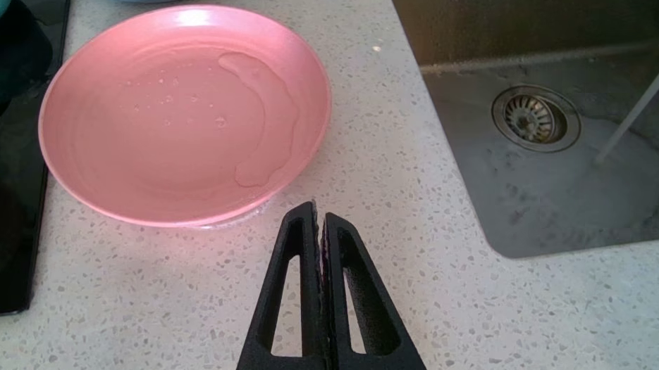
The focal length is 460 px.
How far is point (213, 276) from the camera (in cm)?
30.0
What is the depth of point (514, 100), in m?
0.633
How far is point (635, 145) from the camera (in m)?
0.593
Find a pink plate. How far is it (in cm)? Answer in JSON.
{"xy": [184, 113], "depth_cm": 34.7}
